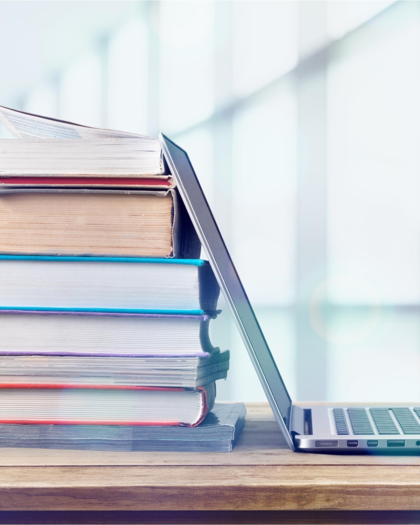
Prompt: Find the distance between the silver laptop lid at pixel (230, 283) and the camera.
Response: Approx. 47.7cm

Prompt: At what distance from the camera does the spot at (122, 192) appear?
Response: Approx. 49.1cm

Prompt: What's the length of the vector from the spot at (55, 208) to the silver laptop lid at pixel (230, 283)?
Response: Approx. 13.3cm

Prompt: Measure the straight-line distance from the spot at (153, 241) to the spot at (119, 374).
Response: Approx. 9.2cm

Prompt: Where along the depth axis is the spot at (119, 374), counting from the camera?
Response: Approx. 47.4cm

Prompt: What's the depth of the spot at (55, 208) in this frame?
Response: Approx. 50.0cm

